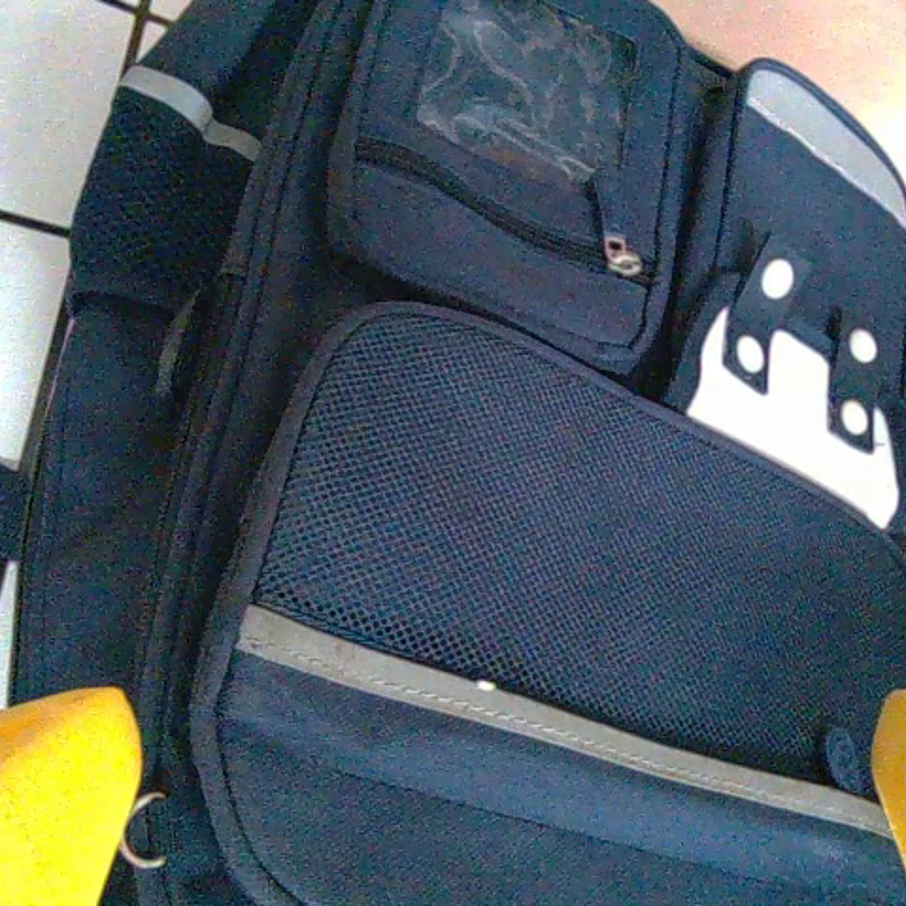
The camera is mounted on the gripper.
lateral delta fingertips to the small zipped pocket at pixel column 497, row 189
Left: 0.001 metres.

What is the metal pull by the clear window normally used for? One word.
Unzipping

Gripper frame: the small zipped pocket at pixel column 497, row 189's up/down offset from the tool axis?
Up: 0.041 metres.

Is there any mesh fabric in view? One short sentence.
Yes, there is mesh fabric in view.

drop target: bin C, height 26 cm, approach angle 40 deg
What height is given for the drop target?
26 cm

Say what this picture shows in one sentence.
A close-up of a dark bag with mesh panels, grey trim, a zipped pocket with a clear window and two black tabs with white dots, with yellow gripper fingers at the edges.

